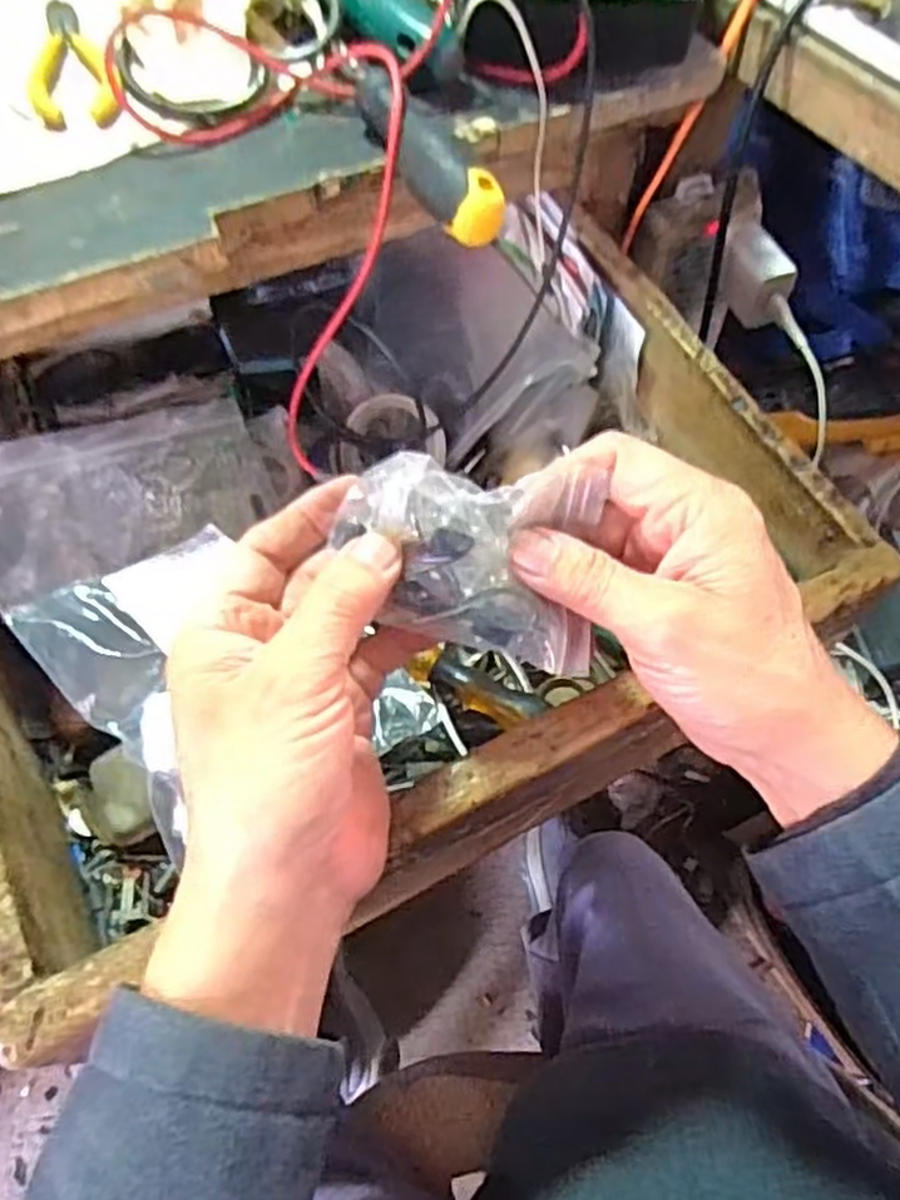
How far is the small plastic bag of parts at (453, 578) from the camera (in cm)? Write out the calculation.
Endpoints: (334, 519), (599, 519)
Actual size ≈ 9.5 cm
Size in pixels = 599 − 334 = 265 px
Focal length ≈ 840 px
Distance = focal length × actual size / size in pixels = 840 × 9.5 / 265 = 30.1 cm
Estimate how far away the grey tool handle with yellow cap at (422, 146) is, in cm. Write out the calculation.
Endpoints: (355, 77), (498, 236)
Actual size ≈ 8.9 cm
Size in pixels = √((498 − 355)² + (236 − 77)²) = 214 px
Distance = focal length × actual size / size in pixels = 840 × 8.9 / 214 = 34.9 cm
